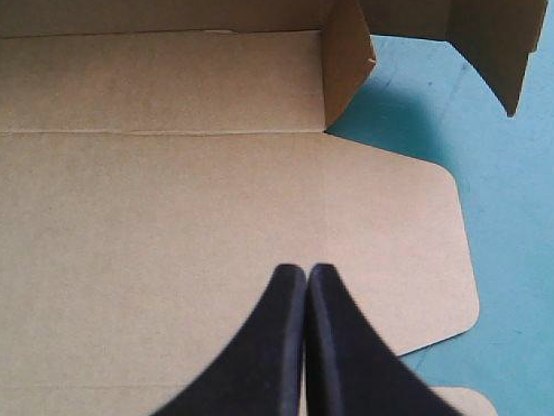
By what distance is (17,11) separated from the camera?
443mm

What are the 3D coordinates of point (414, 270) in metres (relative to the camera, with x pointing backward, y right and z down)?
(-0.387, 0.095, 0.043)

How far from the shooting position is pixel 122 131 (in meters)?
0.426

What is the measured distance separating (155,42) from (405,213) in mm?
253

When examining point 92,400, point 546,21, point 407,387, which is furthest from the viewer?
point 546,21

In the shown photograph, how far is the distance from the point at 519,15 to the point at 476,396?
9.44 inches

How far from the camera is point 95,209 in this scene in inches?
15.64

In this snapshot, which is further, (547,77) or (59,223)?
(547,77)

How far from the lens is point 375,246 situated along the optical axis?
1.294 ft

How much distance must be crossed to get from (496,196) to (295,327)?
1.186 feet

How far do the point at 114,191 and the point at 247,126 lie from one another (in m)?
0.110

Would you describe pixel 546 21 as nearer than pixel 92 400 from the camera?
No

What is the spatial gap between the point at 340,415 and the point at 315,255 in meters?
0.320

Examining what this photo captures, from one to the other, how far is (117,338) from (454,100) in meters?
0.317

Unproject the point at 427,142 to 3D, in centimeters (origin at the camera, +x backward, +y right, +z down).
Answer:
(-43.6, 12.1, -5.2)

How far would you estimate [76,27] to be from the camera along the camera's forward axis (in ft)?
1.509

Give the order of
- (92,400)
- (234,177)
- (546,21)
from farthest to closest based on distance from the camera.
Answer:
(546,21) → (234,177) → (92,400)

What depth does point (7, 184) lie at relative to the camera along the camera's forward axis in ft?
1.326

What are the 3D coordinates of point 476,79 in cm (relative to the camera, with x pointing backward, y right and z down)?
(-46.9, 17.3, -11.2)

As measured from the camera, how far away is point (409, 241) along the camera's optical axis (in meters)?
0.397

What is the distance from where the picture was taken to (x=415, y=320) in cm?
37.1

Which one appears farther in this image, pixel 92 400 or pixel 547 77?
pixel 547 77

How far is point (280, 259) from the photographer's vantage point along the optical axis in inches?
15.23
